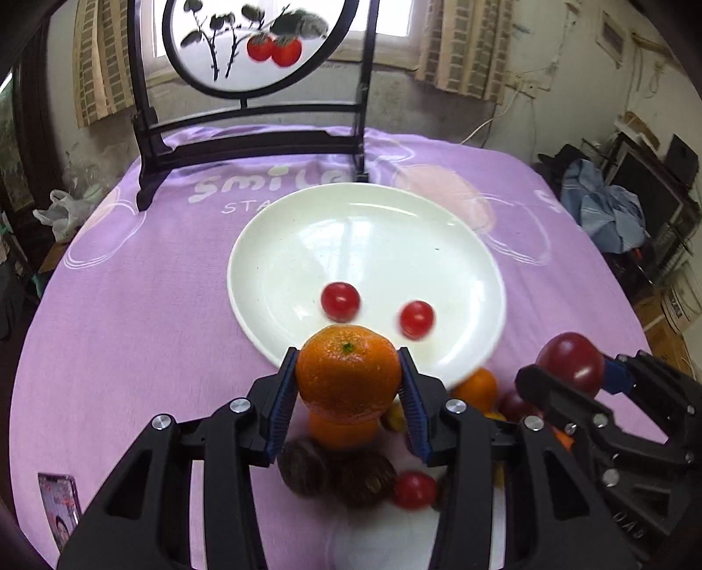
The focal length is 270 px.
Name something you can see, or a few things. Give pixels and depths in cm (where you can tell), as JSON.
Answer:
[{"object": "small printed card", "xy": [59, 504]}, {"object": "white plate", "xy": [306, 219], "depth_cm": 29.1}, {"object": "round painted screen", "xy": [259, 39]}, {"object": "orange mandarin", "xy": [348, 373], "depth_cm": 9.3}, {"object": "purple tablecloth", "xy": [131, 307], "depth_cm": 21.1}]

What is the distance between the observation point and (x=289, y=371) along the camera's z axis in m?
0.099

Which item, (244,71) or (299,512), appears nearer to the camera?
(299,512)

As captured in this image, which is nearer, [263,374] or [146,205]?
[263,374]

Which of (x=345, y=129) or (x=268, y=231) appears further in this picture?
(x=345, y=129)

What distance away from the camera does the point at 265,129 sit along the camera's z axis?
44.9cm

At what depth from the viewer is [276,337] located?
0.651ft

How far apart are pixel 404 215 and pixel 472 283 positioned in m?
0.114

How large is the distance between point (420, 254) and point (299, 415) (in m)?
0.201

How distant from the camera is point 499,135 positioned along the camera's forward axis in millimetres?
893

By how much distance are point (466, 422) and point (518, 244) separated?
1.093ft

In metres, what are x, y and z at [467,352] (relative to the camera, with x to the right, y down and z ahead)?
(0.097, 0.051, 0.197)

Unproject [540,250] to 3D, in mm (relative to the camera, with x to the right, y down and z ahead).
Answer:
(277, -55, 311)

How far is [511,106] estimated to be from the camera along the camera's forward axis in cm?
78.2

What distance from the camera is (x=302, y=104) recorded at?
30.9cm

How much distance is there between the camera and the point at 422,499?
0.420 feet

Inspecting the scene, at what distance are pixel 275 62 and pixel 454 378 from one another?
1.284 ft

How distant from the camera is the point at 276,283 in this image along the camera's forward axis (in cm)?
24.1
